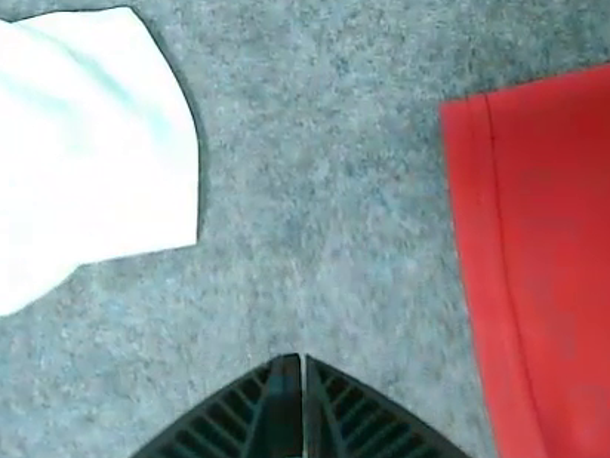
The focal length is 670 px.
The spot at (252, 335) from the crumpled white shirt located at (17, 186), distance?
10.5 centimeters

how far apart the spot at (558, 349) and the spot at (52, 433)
19.8 centimeters

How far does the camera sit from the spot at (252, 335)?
25.4 centimeters

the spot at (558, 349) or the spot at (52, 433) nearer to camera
the spot at (558, 349)

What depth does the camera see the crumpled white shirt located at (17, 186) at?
26.0 centimeters

